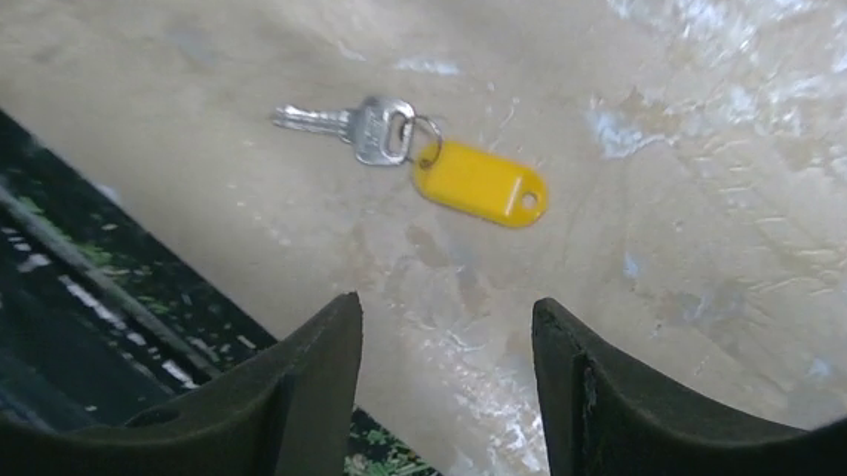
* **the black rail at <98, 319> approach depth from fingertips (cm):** 4.6
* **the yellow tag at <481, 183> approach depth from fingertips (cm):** 6.9
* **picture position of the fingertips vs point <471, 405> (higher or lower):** higher
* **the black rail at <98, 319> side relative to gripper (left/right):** left
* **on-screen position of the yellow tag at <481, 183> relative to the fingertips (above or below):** above
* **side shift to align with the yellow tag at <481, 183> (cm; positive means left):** -1.3
